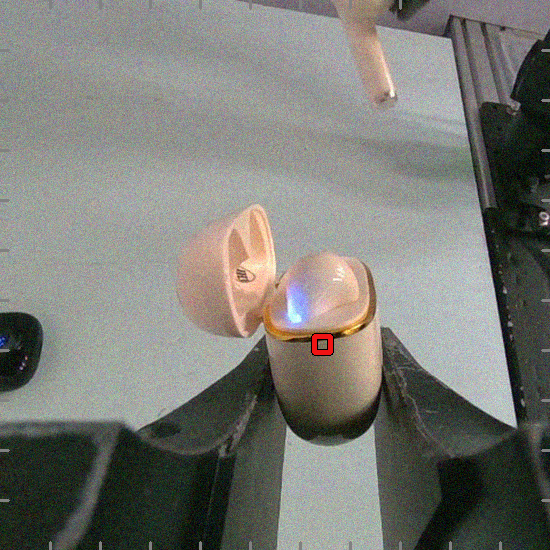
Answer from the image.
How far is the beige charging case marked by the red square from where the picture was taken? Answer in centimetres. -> 8.9 centimetres
